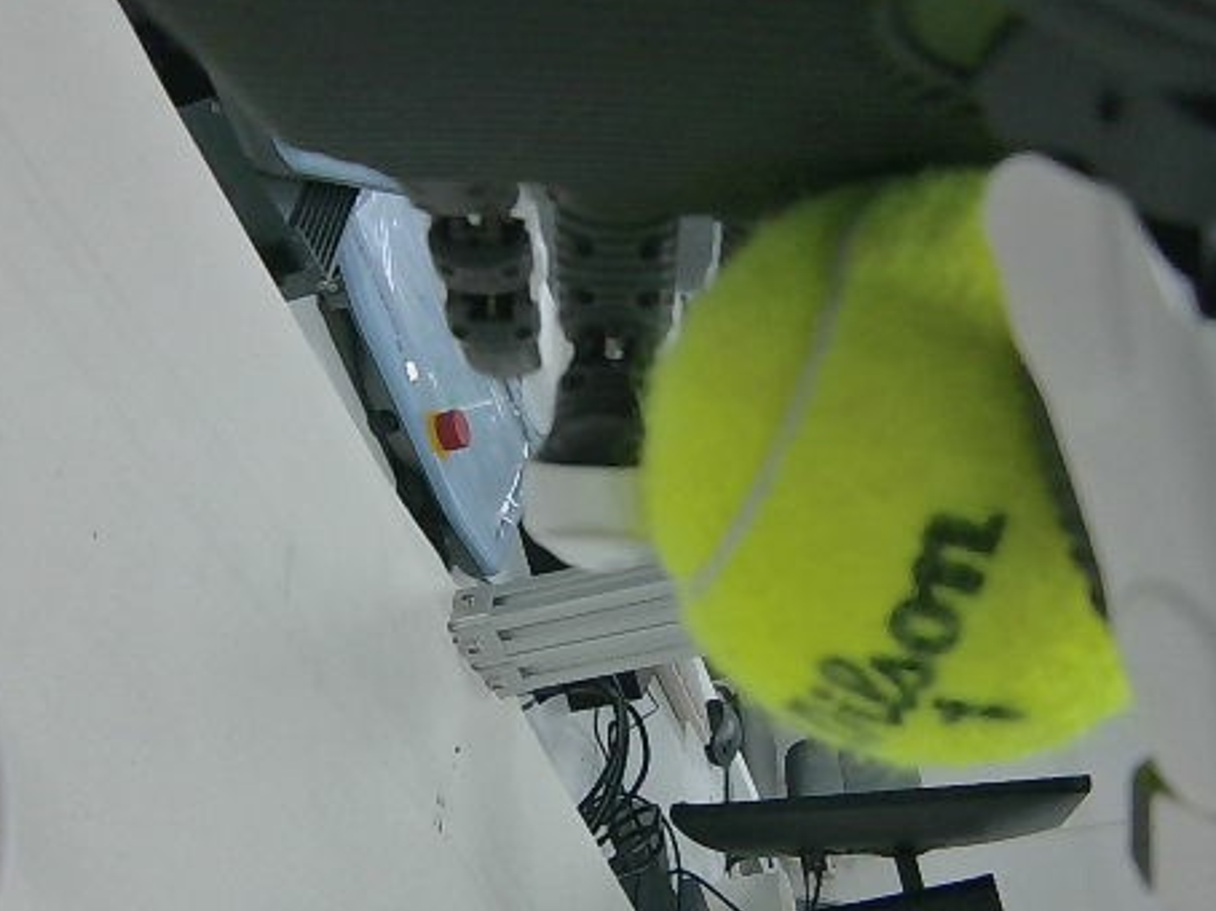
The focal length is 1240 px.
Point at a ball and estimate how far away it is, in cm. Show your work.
Pixel: (858, 499)
Edges: (777, 218), (930, 763)
Apparent size = sqrt((930 - 777)**2 + (763 - 218)**2) = 566 px
Physical size ~ 4.0 cm
Distance from the camera = focal length * physical size / apparent size = 1240 * 4.0 / 566 = 8.8 cm
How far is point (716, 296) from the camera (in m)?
0.085
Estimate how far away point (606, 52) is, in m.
0.075
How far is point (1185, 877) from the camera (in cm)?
8.1
